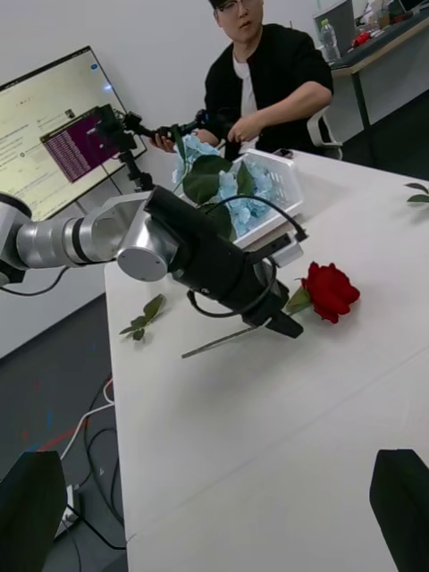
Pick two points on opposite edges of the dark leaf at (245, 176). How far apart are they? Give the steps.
Real size ≈ 7.1 cm
Opposite edges: (245, 164), (245, 194)
Size in the image = 194 − 164 = 30 px
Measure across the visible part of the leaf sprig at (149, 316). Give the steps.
Real size ≈ 11.3 cm
Opposite edges: (131, 336), (165, 299)
Size in the image = √((165 − 131)² + (336 − 299)²) = 50 px
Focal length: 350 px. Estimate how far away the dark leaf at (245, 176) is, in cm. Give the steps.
Depth = focal length × real size ÷ size in the image = 350 × 7.1 ÷ 30 = 82.8 cm
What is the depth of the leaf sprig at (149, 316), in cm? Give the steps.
Depth = focal length × real size ÷ size in the image = 350 × 11.3 ÷ 50 = 79.1 cm
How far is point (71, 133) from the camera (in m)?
1.99
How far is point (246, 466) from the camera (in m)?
0.43
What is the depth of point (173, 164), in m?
2.42
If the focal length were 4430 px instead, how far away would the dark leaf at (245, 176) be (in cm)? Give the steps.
Depth = focal length × real size ÷ size in the image = 4430 × 7.1 ÷ 30 = 1048.4 cm
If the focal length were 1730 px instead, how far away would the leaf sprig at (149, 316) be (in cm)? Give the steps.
Depth = focal length × real size ÷ size in the image = 1730 × 11.3 ÷ 50 = 391.0 cm
